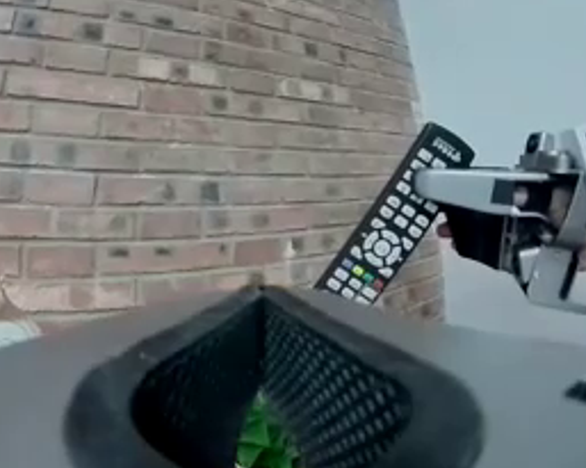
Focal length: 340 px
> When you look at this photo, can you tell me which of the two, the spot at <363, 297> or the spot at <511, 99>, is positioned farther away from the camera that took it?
spot at <511, 99>
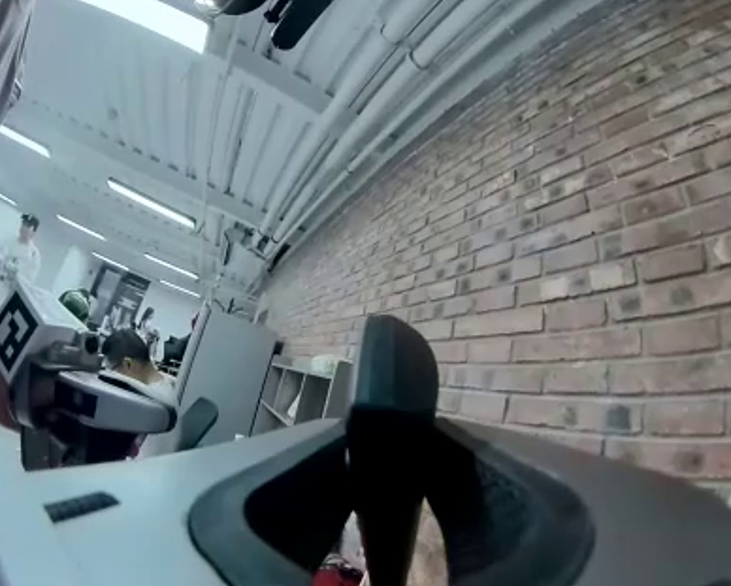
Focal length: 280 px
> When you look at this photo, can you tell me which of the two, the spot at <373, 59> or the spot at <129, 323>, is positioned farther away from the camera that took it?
spot at <129, 323>
